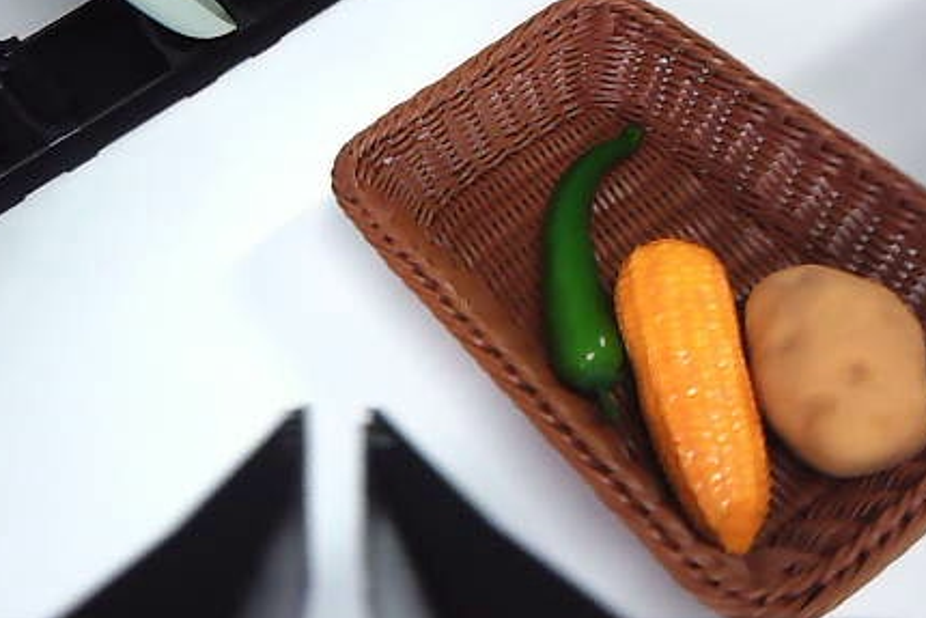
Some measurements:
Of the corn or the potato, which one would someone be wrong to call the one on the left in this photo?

the potato

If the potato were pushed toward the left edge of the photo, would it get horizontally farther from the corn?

no

